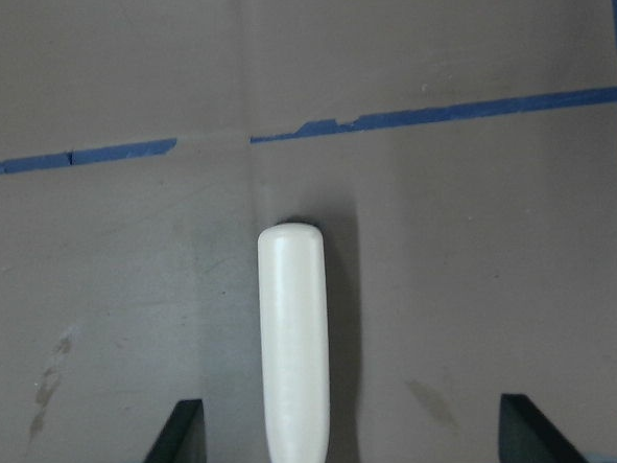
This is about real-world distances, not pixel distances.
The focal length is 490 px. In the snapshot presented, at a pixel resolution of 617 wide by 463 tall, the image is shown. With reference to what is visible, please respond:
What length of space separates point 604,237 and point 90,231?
35.8 cm

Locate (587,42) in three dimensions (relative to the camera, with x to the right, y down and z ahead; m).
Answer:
(0.188, -0.128, 0.325)

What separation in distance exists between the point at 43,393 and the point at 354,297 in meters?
0.24

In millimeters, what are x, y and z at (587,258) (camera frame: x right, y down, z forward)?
(189, 18, 327)

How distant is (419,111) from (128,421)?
301 millimetres

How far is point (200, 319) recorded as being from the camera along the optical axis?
34.5cm

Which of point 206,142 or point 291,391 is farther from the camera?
point 206,142

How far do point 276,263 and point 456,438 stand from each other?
18.1 cm

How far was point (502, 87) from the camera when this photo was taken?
0.33 meters

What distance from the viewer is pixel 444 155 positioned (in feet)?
1.09

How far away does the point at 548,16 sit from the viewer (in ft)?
1.07

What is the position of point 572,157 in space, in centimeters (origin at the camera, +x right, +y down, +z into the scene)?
(17.9, -5.0, 32.7)

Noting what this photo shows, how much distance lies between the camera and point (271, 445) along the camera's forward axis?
29.2 centimetres

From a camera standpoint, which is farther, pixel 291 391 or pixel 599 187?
pixel 599 187

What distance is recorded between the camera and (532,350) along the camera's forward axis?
331 mm

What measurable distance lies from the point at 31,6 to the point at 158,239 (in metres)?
0.19

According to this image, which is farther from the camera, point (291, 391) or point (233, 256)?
point (233, 256)

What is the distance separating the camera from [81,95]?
35.0cm

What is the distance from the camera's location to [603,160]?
0.33 meters

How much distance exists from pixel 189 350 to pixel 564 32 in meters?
0.34

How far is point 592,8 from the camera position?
324 millimetres
